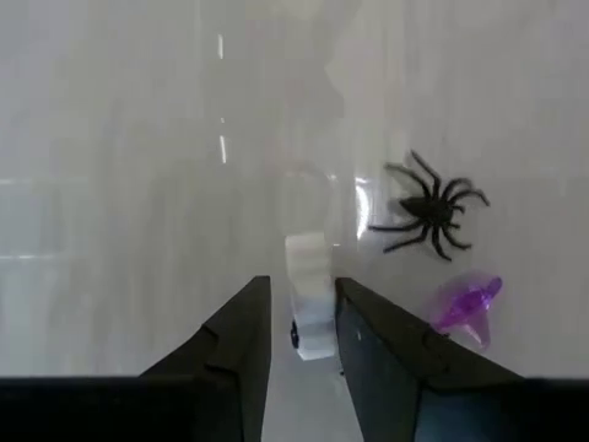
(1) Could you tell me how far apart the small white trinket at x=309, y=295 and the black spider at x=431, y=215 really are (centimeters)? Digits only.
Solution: 4.3
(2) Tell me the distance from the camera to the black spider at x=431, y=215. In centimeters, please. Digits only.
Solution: 11.9
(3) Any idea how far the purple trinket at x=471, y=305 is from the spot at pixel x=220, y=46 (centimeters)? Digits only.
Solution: 10.6
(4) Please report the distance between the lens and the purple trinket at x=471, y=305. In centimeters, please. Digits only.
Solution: 12.1
